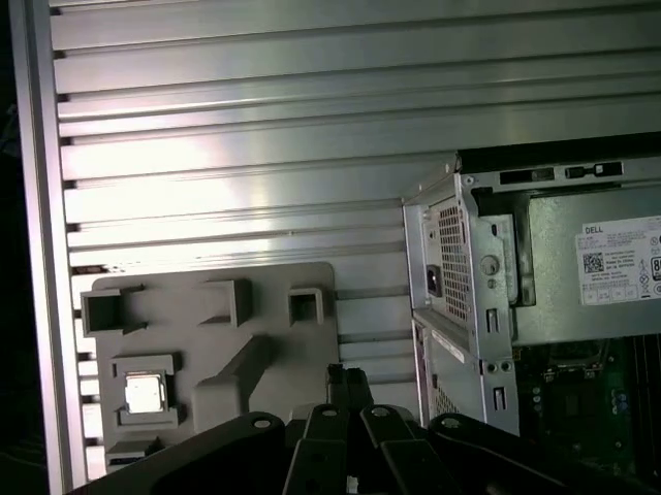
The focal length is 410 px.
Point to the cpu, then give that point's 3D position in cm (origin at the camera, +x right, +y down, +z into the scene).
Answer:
(144, 394), at (-16.1, 12.1, 35.4)

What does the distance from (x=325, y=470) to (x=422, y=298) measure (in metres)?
0.285

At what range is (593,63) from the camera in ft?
1.179

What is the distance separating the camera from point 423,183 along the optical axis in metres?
0.272

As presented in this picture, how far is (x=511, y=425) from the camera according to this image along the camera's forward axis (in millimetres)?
196

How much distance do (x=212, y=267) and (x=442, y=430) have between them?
0.302 m

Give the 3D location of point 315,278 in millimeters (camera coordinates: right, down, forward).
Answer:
(-11, 21, 365)

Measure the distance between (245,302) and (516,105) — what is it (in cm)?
29.6

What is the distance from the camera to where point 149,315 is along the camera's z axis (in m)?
0.367

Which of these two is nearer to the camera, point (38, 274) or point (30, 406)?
point (38, 274)

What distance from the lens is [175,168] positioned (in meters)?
0.371

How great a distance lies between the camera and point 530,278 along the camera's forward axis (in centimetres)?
19.8

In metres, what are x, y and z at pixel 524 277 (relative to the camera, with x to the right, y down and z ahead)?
(0.095, 0.011, 0.198)

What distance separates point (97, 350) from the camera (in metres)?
0.370

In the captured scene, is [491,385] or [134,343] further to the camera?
[134,343]

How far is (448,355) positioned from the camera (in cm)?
25.3

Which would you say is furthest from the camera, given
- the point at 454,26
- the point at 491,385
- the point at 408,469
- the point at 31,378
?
the point at 31,378

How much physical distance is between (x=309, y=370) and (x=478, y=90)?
0.293 meters
